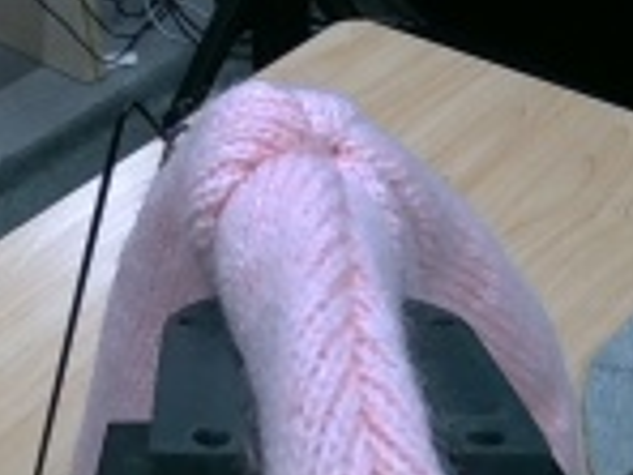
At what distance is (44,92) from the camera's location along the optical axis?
1801 millimetres

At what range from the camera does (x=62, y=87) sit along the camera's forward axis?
1809 mm

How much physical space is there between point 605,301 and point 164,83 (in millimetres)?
1406

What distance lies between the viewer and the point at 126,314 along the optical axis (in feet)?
0.455

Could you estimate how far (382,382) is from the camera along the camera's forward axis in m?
0.086

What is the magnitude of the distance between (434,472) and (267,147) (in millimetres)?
53

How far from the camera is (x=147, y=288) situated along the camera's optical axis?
13.3 centimetres

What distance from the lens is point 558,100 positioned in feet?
2.202

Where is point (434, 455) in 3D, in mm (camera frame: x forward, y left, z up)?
(82, -10, -19)

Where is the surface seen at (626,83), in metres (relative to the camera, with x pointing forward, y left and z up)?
(1.452, -0.451, 0.223)

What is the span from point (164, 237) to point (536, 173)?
0.508 meters

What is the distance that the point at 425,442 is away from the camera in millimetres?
82

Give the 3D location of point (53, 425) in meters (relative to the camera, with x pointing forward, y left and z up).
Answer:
(0.453, 0.133, -0.095)

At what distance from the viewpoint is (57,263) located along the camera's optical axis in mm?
547

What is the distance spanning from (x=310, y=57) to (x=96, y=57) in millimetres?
1190

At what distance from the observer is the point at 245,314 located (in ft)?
0.318
